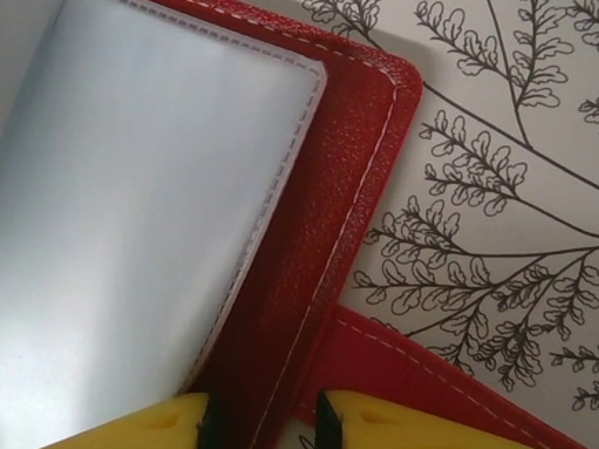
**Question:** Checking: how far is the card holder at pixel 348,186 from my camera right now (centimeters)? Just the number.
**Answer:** 9

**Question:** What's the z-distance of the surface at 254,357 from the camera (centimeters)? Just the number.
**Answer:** 9

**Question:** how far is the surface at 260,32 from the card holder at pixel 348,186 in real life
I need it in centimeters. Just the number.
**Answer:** 3

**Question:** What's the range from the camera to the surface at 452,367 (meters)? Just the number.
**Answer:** 0.09

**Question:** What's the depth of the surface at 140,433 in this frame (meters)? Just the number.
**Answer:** 0.07

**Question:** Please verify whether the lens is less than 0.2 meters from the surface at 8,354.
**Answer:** Yes.

